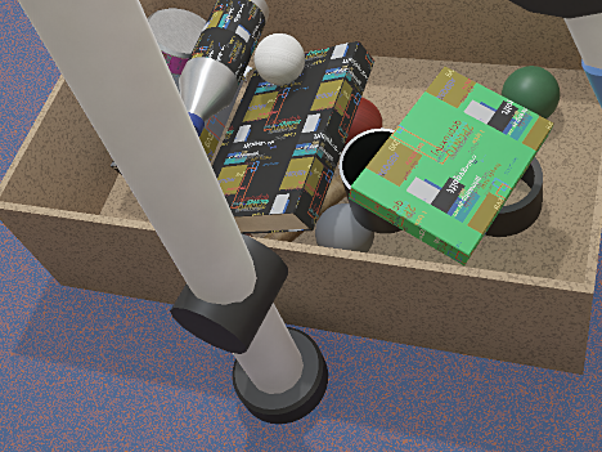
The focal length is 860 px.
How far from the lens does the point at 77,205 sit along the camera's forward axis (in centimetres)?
102.8

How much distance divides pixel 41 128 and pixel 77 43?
1.747ft

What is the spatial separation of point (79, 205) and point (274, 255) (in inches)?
15.44

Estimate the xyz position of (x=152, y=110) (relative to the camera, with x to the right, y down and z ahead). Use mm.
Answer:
(-86, -67, 498)

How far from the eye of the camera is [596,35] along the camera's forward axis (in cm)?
34.2

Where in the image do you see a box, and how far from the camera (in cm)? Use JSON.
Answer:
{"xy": [452, 164], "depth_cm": 80.8}

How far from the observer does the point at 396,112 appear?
1.057m

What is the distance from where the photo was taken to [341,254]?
767 millimetres

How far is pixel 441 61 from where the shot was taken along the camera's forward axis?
108.7 centimetres

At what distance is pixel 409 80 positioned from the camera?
3.547 ft

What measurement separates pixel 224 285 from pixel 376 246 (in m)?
0.322

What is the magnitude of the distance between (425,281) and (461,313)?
6.1cm

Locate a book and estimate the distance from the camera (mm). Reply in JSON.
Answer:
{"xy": [291, 141], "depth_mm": 909}

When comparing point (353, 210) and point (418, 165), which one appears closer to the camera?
point (418, 165)

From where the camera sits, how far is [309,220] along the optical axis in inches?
33.84

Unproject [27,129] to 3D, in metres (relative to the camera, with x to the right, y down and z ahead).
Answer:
(-0.375, -0.133, 1.188)

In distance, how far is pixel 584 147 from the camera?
969 mm

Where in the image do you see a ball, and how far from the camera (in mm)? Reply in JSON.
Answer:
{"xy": [279, 59], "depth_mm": 928}
